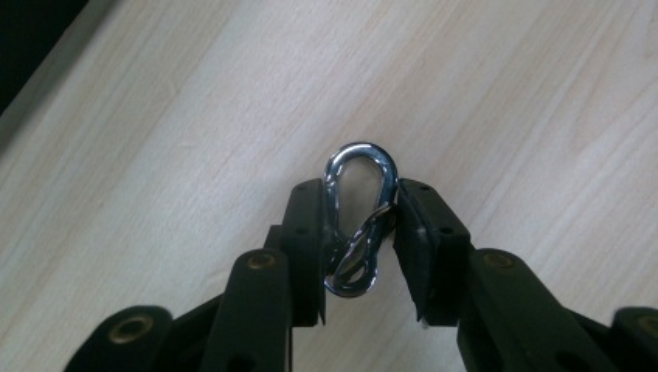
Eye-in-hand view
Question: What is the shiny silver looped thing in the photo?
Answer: It looks like a small metal snap hook, like a carabiner.

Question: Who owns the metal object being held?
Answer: I can't tell that from the photo.

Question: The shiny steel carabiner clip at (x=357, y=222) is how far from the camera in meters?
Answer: 0.096

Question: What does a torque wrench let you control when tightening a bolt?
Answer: How much torque is applied.

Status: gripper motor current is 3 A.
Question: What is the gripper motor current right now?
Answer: 3 A.

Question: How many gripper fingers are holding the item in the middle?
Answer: Two fingers.

